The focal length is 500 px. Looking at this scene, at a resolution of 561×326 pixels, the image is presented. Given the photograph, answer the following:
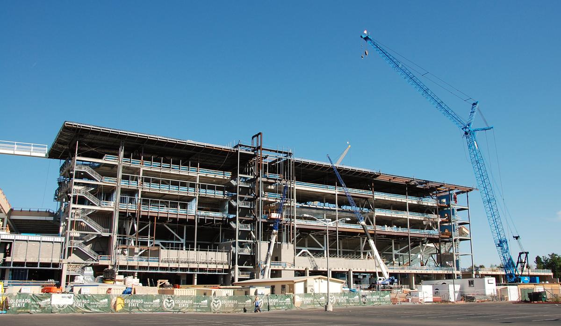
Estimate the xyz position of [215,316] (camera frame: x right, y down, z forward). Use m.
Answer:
(-5.44, 12.85, 41.75)

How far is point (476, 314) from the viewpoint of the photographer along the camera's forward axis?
4306 centimetres

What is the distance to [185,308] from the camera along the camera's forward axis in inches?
1881

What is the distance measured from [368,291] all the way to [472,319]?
3659 centimetres

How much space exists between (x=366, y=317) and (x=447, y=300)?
45.2 m

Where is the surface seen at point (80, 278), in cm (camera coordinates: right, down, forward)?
(-2845, 1637, 7106)

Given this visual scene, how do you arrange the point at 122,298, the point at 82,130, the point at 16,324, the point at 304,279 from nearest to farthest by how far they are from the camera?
the point at 16,324, the point at 122,298, the point at 304,279, the point at 82,130

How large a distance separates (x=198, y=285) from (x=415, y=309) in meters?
33.1

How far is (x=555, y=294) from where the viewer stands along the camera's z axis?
2987 inches

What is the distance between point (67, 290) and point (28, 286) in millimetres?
4548

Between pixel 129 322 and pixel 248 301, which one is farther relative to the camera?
pixel 248 301

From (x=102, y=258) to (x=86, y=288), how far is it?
18.7m

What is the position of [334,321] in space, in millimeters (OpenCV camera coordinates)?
(3817, 11090, 35062)

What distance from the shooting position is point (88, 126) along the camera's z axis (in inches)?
3059

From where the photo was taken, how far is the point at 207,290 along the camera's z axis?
202ft

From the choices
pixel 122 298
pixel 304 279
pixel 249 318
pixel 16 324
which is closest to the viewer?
pixel 16 324

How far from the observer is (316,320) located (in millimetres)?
36281

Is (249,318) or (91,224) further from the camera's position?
(91,224)

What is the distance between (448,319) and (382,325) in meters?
9.18

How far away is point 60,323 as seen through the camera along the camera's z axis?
102 ft

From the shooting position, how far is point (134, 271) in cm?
7800

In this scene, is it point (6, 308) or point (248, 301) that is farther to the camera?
point (248, 301)

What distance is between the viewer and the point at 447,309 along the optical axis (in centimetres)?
5234
